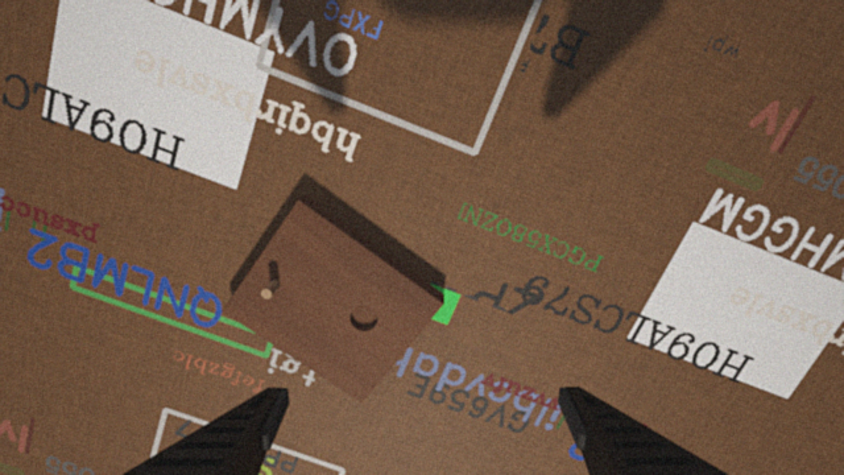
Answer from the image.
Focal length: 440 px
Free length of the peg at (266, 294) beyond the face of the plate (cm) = 1.2
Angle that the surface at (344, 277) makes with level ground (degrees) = 0
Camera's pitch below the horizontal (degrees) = 75
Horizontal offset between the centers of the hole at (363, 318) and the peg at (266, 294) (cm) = 4.7
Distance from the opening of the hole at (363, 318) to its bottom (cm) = 0.4
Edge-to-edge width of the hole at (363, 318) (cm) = 1.4
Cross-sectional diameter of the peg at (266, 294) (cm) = 0.5
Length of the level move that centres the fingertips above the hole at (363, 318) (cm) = 3.5
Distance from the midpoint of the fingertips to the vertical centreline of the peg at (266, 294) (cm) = 7.6
